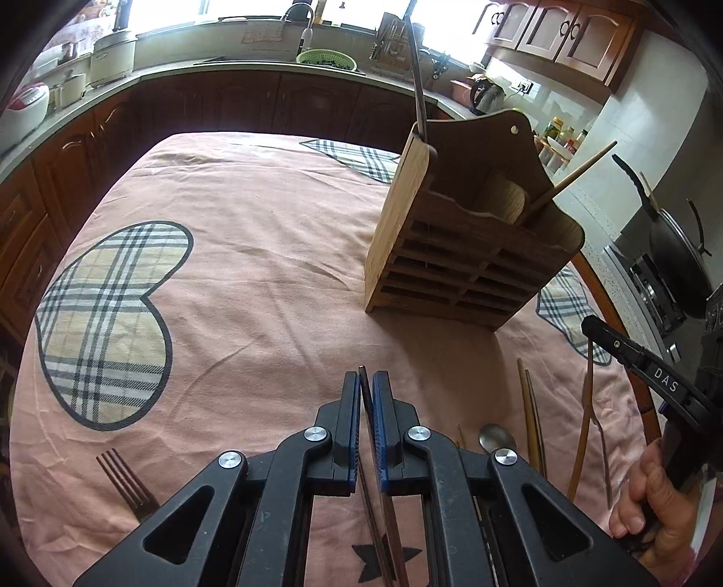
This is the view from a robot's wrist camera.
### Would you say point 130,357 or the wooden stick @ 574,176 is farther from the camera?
the wooden stick @ 574,176

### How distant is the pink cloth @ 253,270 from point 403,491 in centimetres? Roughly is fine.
22 cm

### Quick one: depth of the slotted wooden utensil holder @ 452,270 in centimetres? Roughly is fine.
21 cm

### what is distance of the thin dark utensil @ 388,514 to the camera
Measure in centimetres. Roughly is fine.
15 cm

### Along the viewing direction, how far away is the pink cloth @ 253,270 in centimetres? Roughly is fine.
23 cm

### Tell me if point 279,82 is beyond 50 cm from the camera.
yes

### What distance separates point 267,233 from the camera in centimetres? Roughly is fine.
27 cm

